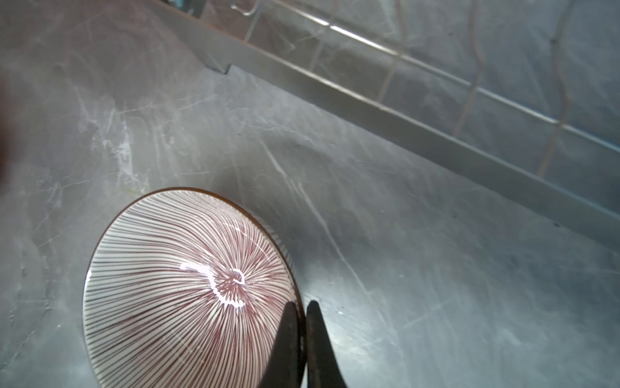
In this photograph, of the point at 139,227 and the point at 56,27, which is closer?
the point at 139,227

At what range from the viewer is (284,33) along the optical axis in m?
0.156

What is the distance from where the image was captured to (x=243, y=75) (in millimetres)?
160

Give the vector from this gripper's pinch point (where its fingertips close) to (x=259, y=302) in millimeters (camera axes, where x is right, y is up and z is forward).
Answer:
(-28, -14, 38)

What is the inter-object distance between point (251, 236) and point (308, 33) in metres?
0.136

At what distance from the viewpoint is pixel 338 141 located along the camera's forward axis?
0.150 metres

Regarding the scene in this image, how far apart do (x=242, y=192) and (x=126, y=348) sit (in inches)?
4.03

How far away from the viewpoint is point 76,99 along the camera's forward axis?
0.179 metres

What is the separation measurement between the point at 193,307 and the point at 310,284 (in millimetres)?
77

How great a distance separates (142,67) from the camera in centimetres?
17.2

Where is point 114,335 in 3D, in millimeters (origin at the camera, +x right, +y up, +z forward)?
(-103, -74, 118)

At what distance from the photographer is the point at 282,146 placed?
15.5cm

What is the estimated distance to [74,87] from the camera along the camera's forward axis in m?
0.180

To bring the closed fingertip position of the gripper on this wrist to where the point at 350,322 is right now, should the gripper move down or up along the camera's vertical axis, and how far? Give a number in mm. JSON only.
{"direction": "down", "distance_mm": 33}

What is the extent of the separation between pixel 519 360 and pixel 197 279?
0.205 meters

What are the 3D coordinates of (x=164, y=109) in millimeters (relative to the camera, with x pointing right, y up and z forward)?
(-108, 58, 168)

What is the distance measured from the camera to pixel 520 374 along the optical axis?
0.133 m

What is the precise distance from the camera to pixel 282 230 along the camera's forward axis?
0.506 ft

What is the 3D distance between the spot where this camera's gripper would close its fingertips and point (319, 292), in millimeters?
58

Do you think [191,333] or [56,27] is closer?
[191,333]

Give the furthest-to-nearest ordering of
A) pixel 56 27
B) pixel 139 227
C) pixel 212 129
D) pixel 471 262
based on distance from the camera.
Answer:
pixel 56 27, pixel 212 129, pixel 471 262, pixel 139 227

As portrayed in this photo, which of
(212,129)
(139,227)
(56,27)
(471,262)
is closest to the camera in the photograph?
(139,227)

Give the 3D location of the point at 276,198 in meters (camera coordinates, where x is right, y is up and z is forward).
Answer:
(-0.019, -0.006, 0.155)

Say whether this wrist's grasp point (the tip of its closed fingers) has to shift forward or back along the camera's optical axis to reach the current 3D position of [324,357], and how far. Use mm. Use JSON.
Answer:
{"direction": "back", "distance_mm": 31}

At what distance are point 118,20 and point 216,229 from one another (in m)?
0.186

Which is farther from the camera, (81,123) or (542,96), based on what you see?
(81,123)

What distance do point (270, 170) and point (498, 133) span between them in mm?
149
